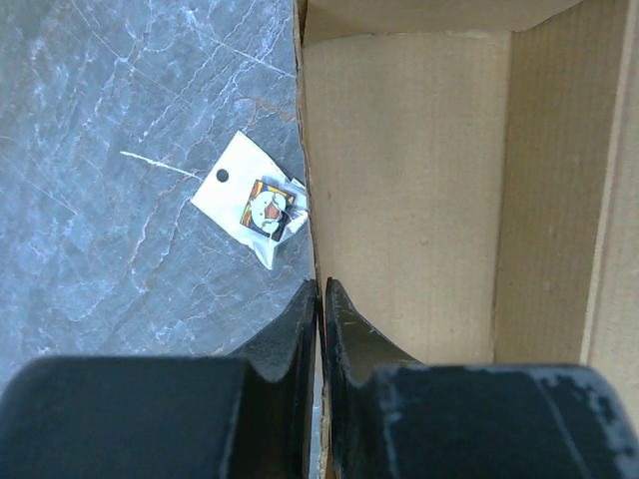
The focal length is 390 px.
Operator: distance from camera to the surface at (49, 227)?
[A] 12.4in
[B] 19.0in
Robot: [A]
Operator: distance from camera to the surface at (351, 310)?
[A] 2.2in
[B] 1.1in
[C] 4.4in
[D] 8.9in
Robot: [C]
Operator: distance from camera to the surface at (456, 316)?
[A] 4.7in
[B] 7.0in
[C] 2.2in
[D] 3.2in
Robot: [B]
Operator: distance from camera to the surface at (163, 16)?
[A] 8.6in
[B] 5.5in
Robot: [A]
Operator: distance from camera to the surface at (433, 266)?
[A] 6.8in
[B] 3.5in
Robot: [A]
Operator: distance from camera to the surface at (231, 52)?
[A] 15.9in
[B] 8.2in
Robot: [B]
